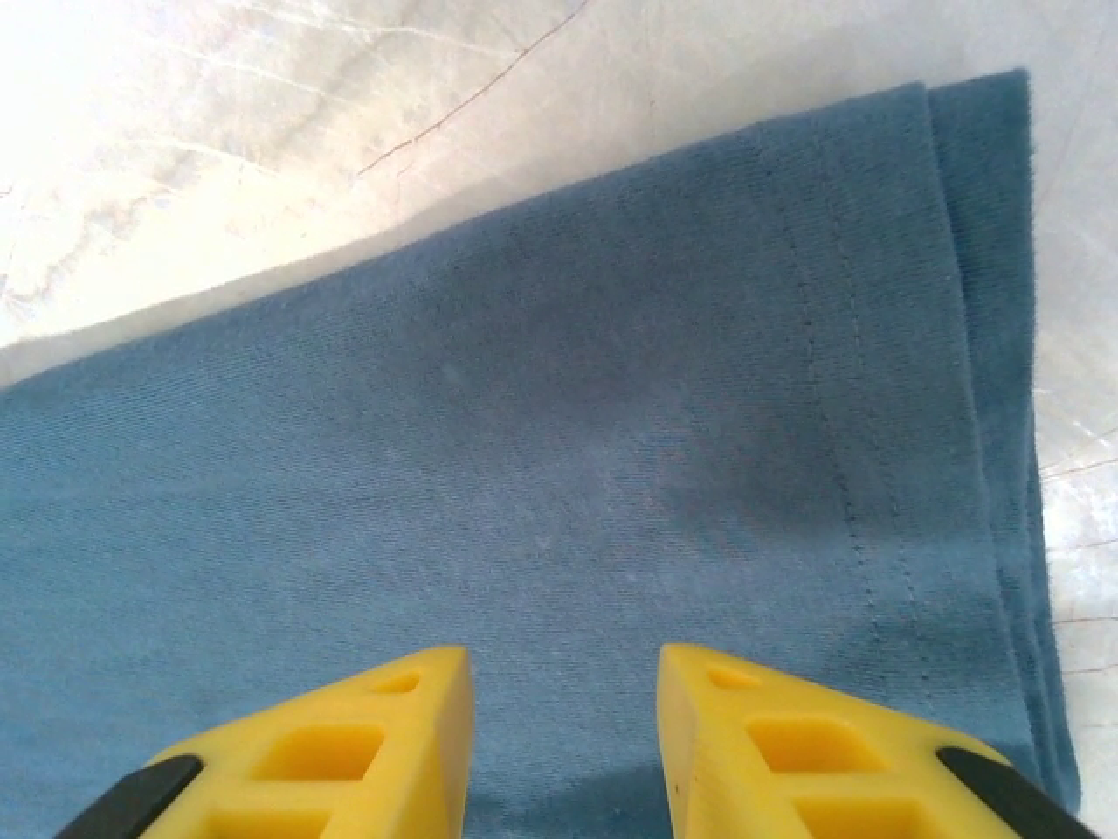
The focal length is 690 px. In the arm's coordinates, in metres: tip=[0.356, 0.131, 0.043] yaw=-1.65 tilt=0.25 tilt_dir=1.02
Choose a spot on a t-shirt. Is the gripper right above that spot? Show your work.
T-shirt: at (577, 455)
Spot straight below the gripper: (598, 562)
Offset right in the picture ≈ -0.004 m
Offset up in the picture ≈ 0.021 m
Picture right, in the arm's axes = (cos(yaw), sin(yaw)) = (cos(-1.65), sin(-1.65)) = (-0.079, -0.997)
Picture up, in the arm's axes = (-sin(yaw), cos(yaw)) = (0.997, -0.079)
Move = offset right × picture right + offset up × picture up = -0.004 × (-0.079, -0.997) + 0.021 × (0.997, -0.079) = (0.021, 0.002) m
New position = tip + move = (0.356, 0.131) + (0.021, 0.002) = (0.377, 0.133) m
Length of the move = √(0.021² + 0.002²) = 0.021 m
Lined up (within 0.02 m)? 0.021 ≥ 0.02, so no
